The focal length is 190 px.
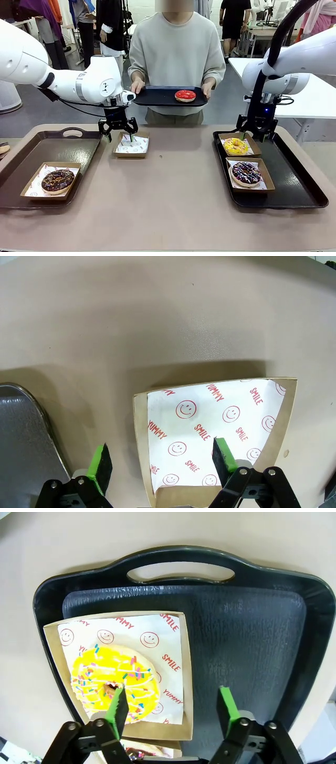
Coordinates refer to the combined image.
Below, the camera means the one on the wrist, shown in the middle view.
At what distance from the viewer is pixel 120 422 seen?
0.164m

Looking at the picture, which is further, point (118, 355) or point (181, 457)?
point (181, 457)

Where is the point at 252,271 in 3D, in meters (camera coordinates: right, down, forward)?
(0.076, -0.099, 0.132)

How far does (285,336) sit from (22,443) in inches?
11.31

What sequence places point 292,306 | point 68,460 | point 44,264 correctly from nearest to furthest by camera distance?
1. point 44,264
2. point 292,306
3. point 68,460

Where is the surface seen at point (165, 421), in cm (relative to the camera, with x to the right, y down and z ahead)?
(0.1, 3.1, 16.5)

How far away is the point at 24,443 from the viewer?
152 mm

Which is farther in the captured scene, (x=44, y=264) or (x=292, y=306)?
(x=292, y=306)

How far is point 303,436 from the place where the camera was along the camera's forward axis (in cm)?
21.1

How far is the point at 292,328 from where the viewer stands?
0.155 meters

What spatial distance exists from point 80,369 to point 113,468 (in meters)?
0.109

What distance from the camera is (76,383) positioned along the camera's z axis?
0.147 m

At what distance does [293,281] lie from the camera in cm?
13.8

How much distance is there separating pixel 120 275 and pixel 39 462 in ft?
0.643

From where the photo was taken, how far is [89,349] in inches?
5.49

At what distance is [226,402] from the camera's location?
16.4 cm

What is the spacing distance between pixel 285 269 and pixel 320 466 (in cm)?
35.7
